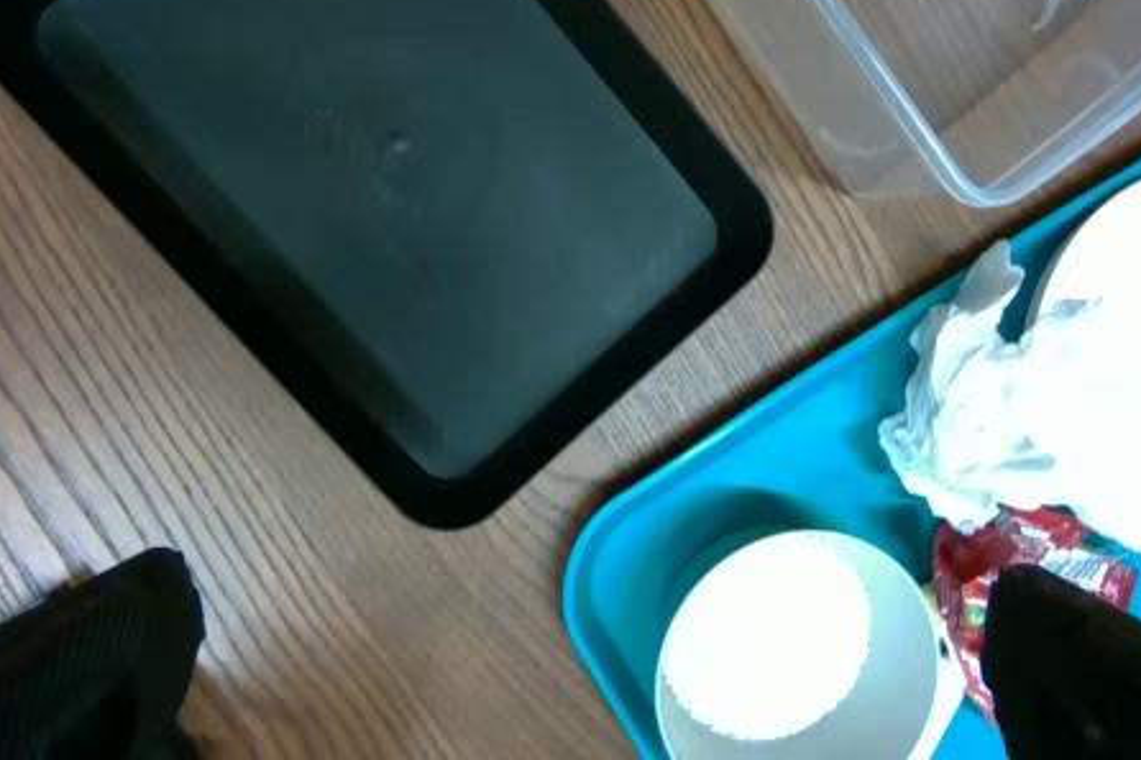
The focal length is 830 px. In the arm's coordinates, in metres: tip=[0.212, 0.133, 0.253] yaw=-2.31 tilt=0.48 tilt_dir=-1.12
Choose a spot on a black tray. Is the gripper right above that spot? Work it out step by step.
Black tray: at (507, 259)
Where the gripper would land: (476, 371)
Offset right in the image ~ 0.013 m
Offset up in the image ~ 0.048 m
Image right, in the arm's axes = (cos(yaw), sin(yaw)) = (cos(-2.31), sin(-2.31)) = (-0.674, -0.739)
Image up, in the arm's axes = (-sin(yaw), cos(yaw)) = (0.739, -0.674)
Move = offset right * image right + offset up * image up = 0.013 * (-0.674, -0.739) + 0.048 * (0.739, -0.674) = (0.027, -0.042) m
New position = tip + move = (0.212, 0.133) + (0.027, -0.042) = (0.239, 0.091) m
Length of the move = sqrt(0.027**2 + (-0.042)**2) = 0.050 m
Lined up (within 0.02 m)? 0.050 >= 0.02, so no
